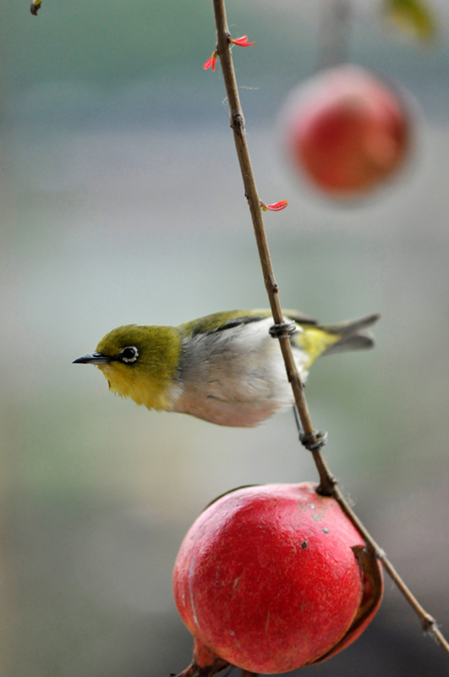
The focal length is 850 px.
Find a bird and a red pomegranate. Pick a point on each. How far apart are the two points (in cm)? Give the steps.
Bird: at (218, 363), depth ≈ 30.4 cm
Red pomegranate: at (347, 131), depth ≈ 40.4 cm
Offset in the image plane ≈ 12.3 cm
Depth offset = 40.4 − 30.4 = 10.0 cm
Straight-line distance = √(offset in the image plane² + depth offset²) = √(12.3² + 10.0²) = 15.9 cm
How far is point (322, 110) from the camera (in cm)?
41.1
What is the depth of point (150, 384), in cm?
26.8
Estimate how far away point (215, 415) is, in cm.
29.4
